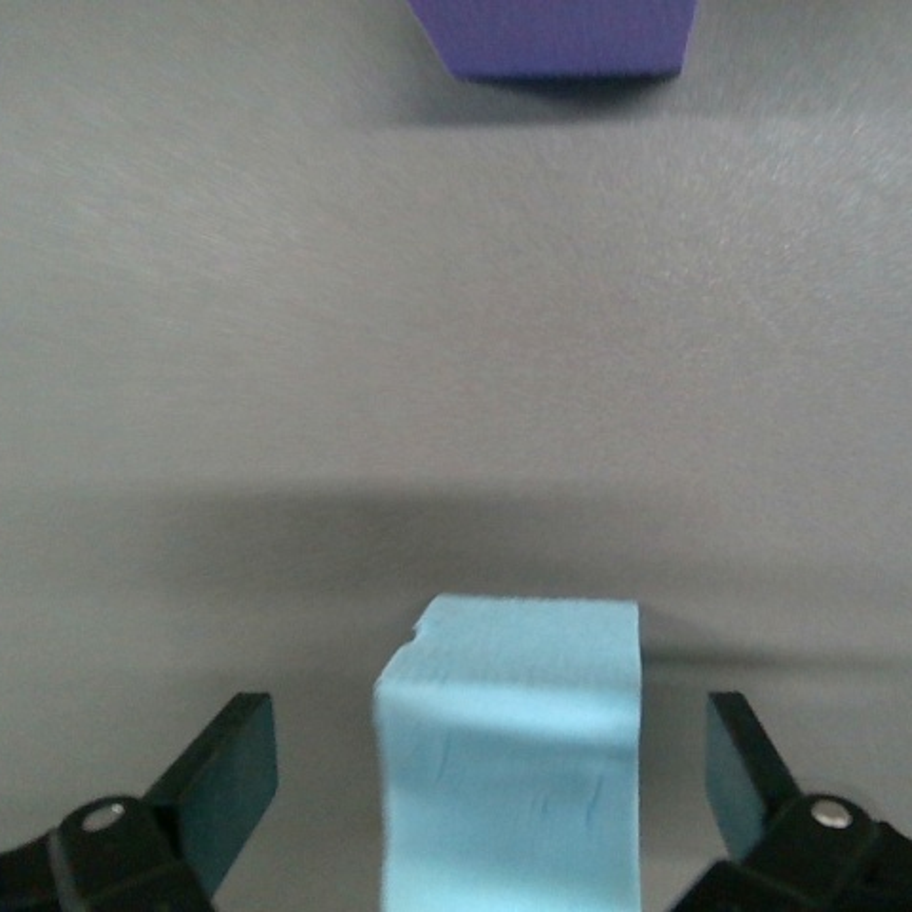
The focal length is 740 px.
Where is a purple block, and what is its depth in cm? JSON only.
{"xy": [559, 35], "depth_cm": 16.9}
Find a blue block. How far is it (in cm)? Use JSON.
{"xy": [513, 751], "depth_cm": 15.3}
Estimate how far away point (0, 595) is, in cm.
23.3
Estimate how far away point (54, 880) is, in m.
0.097
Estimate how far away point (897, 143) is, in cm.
18.6
